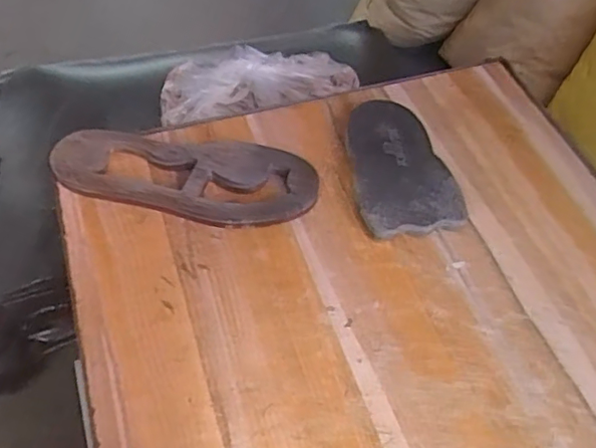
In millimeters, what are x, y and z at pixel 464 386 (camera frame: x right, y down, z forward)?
(151, 148, 536)

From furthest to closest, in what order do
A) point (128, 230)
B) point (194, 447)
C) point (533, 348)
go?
point (128, 230), point (533, 348), point (194, 447)

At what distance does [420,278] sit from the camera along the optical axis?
23.60 inches

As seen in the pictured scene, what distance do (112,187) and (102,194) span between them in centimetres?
1.4

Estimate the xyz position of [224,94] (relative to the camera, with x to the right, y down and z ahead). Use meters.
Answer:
(-0.146, -0.255, 1.162)

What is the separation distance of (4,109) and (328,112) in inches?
35.18

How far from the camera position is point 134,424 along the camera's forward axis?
1.660 feet

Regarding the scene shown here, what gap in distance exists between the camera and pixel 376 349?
0.557 m

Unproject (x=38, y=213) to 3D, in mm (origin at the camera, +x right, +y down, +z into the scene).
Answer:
(-500, -20, 1133)

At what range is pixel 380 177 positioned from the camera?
64.8 centimetres

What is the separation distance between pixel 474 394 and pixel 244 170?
0.327m

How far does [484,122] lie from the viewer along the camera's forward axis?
72.7 cm

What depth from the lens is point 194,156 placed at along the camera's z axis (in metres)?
0.647

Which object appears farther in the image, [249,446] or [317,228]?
[317,228]

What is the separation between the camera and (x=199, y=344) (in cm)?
55.4

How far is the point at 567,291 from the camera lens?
0.592 m

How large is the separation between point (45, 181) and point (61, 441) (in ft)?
1.749

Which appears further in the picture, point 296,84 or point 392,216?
point 296,84

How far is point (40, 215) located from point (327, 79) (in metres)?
0.623

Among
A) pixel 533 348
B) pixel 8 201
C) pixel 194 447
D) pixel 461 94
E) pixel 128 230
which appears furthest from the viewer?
pixel 8 201

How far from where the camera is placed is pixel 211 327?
564 mm

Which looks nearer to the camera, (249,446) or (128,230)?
(249,446)

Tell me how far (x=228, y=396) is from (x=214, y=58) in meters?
0.943
